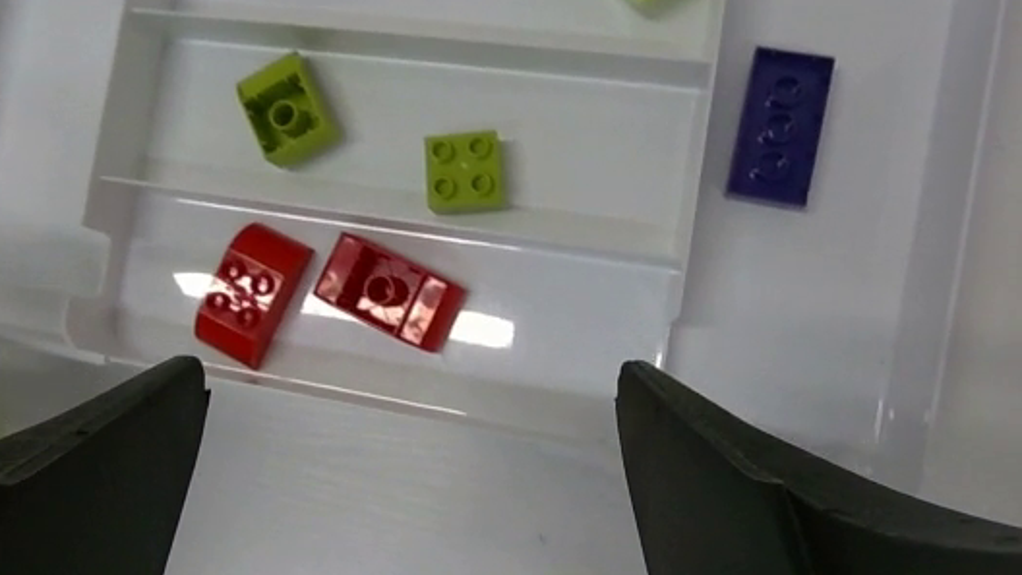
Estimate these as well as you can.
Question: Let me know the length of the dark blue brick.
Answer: My estimate is 0.063 m.

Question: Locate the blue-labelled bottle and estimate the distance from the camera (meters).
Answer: No blue-labelled bottle in view, so I can't say.

